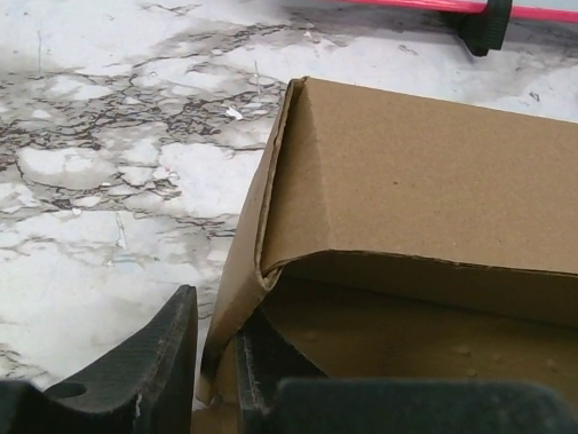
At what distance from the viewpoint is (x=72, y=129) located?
21.2 cm

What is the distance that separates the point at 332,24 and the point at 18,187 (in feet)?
0.674

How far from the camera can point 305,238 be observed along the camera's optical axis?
0.096 m

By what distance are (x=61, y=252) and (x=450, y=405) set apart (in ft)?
0.563

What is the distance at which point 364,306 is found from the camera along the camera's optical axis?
192mm

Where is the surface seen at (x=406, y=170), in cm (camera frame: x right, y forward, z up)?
(2.4, 10.7, 1.0)

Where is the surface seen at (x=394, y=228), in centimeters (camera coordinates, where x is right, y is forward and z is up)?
(2.0, 9.6, -0.2)

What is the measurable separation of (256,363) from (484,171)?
0.066 meters

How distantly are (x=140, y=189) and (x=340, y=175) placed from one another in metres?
0.123

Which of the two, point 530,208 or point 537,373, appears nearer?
point 530,208

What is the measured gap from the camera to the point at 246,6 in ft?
0.977

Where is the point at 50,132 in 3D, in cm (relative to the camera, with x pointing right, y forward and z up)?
(-10.4, 20.8, 3.7)

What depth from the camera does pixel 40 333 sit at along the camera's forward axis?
15.8 cm

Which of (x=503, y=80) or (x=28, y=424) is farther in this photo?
(x=503, y=80)

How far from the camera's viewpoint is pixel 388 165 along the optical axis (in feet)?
0.351

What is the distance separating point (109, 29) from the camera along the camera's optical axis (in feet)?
0.845

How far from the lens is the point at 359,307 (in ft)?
0.627

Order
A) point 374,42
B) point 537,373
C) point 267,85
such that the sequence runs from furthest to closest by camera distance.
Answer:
point 374,42 → point 267,85 → point 537,373

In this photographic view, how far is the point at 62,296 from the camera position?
0.167 m

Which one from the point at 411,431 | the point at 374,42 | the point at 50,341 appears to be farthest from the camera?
the point at 374,42

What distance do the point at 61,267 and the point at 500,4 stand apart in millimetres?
270

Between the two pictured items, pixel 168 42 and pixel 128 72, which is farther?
pixel 168 42
